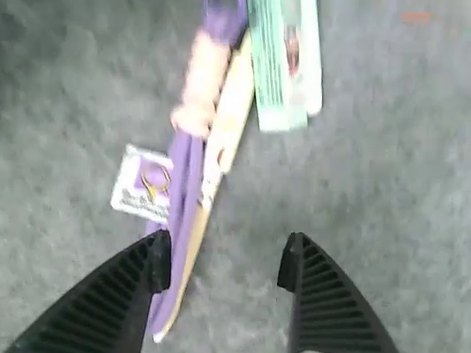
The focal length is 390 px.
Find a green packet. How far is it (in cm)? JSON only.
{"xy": [285, 48], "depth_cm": 15.3}
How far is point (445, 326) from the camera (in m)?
0.208
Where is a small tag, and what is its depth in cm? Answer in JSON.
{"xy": [140, 184], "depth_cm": 17.8}
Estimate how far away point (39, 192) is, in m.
0.175
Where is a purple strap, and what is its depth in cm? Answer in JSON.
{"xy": [181, 188], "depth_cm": 17.4}
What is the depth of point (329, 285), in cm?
10.2
